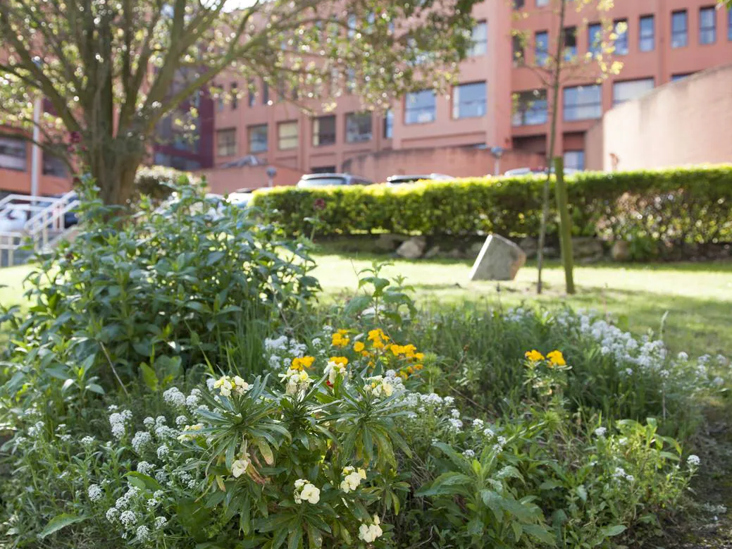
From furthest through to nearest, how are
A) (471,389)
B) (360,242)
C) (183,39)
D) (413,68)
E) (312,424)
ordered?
(360,242)
(413,68)
(183,39)
(471,389)
(312,424)

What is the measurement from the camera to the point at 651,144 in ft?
72.5

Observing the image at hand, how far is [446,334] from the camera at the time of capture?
12.5 ft

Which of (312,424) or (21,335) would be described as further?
(21,335)

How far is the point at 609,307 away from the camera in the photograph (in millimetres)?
6424

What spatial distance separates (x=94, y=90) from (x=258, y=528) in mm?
7468

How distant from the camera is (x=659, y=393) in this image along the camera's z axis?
349 centimetres

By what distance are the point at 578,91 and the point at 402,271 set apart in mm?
28597

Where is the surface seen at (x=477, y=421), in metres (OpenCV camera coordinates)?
(0.42, 0.55, 2.68)

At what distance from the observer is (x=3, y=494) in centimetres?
289

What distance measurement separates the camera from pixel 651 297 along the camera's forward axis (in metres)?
7.29

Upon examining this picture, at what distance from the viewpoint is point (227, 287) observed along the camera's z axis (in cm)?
380

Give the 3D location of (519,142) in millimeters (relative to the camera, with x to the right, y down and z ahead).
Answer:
(7771, -6676, 36454)

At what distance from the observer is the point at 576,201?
12.1m

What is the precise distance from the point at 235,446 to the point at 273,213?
2.76m

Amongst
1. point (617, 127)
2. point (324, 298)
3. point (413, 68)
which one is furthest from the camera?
point (617, 127)

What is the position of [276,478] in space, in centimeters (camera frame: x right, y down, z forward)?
(-27, 61, 208)

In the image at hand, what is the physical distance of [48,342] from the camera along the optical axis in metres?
3.43

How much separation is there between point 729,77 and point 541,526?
65.9ft

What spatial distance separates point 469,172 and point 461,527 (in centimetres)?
2877

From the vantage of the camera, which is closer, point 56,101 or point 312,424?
point 312,424

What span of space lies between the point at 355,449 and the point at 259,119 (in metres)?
43.7

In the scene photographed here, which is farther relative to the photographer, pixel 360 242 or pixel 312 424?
pixel 360 242
